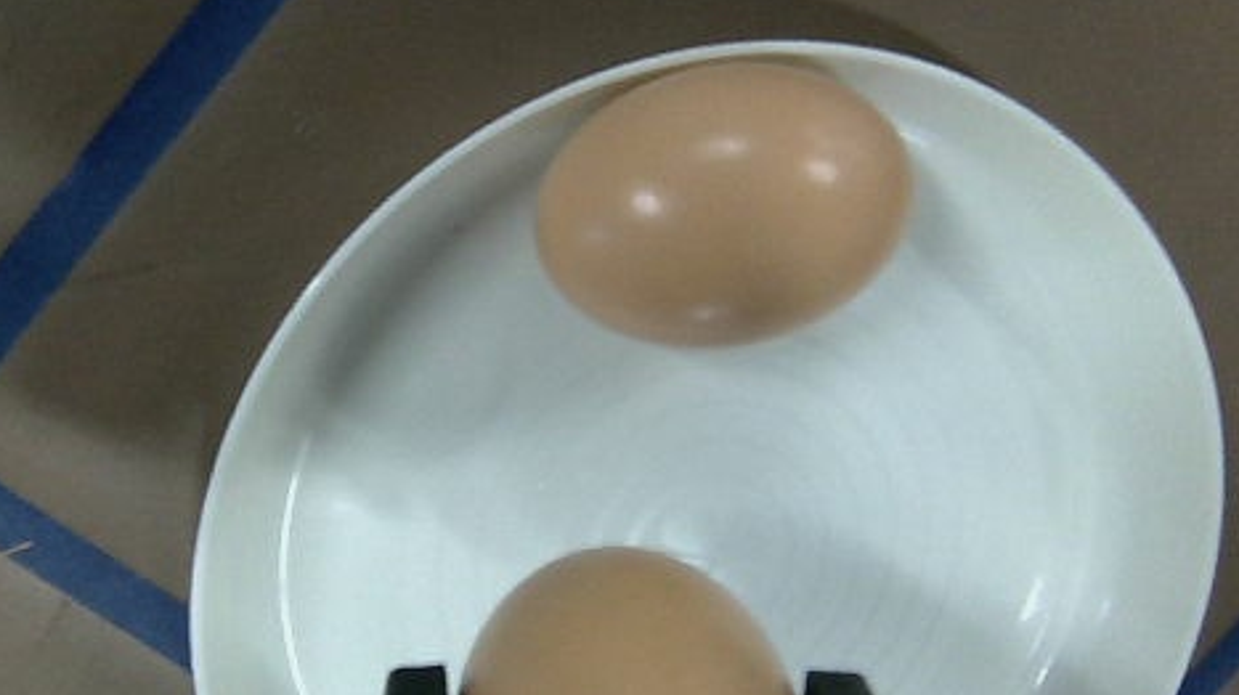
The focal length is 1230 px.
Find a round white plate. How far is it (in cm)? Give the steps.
Position in the image: (1136, 507)
Edge pixels: (228, 423), (1223, 449)
Span in pixels = √((1223 - 228)² + (449 - 423)²) = 995 px
Physical span ≈ 17.6 cm
Depth = focal length · physical span / span in pixels = 1230 · 17.6 / 995 = 21.8 cm
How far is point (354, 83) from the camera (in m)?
0.199
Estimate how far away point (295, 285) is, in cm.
20.5
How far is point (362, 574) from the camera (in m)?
0.213
